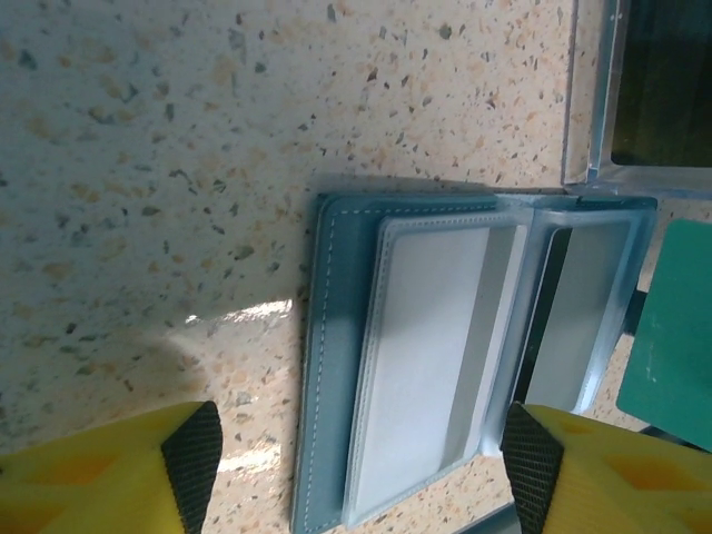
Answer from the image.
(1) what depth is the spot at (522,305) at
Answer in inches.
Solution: Roughly 5.5 inches from the viewpoint.
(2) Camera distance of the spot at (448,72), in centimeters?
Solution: Its depth is about 10.7 centimeters.
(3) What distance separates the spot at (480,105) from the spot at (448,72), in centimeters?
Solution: approx 1.4 centimeters
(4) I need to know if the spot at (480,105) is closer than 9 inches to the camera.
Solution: Yes.
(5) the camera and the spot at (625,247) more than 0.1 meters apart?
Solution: Yes.
